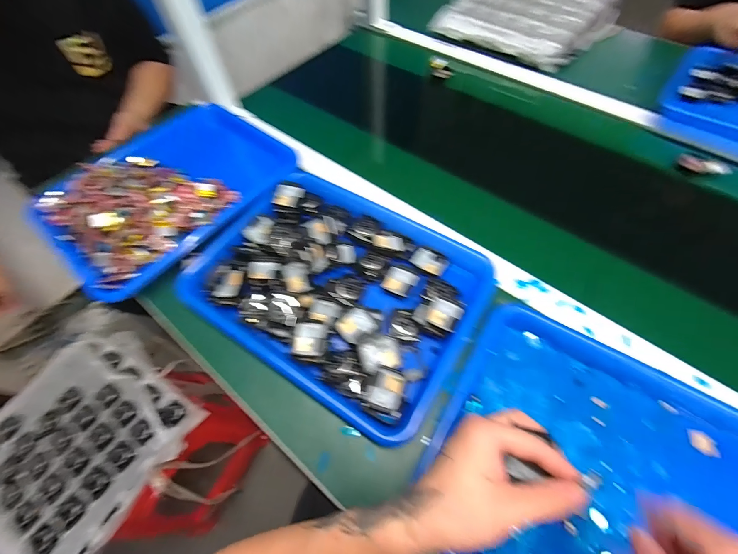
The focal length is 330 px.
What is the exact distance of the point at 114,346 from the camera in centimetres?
70.3

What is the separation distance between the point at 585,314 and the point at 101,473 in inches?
31.94

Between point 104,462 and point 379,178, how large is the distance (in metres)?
0.737

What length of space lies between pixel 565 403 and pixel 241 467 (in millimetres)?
856

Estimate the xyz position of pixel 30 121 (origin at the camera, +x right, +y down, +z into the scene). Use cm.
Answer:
(-77.1, -35.3, 74.3)

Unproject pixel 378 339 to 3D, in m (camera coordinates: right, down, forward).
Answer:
(0.011, 0.071, 0.366)

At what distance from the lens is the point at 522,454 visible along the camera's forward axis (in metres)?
0.238

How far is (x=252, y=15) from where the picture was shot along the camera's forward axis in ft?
3.547

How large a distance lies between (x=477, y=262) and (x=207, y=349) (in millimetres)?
350

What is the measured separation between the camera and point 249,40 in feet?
3.633

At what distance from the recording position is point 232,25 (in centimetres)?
104.5

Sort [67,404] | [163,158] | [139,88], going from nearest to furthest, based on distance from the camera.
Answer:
1. [163,158]
2. [67,404]
3. [139,88]

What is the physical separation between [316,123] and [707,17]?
758 mm

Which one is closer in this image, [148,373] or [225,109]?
[225,109]

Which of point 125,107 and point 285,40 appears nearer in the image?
point 125,107

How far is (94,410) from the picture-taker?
24.76 inches

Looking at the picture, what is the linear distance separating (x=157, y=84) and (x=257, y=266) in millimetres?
647

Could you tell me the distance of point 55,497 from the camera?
553 millimetres

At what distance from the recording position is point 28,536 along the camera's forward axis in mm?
525

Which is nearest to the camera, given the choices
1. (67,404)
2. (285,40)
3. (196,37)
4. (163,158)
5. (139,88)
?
(196,37)

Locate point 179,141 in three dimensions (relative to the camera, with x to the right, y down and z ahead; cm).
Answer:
(-33.3, -23.8, 57.4)

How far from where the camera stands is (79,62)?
0.644 meters

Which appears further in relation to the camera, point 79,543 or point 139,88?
point 139,88
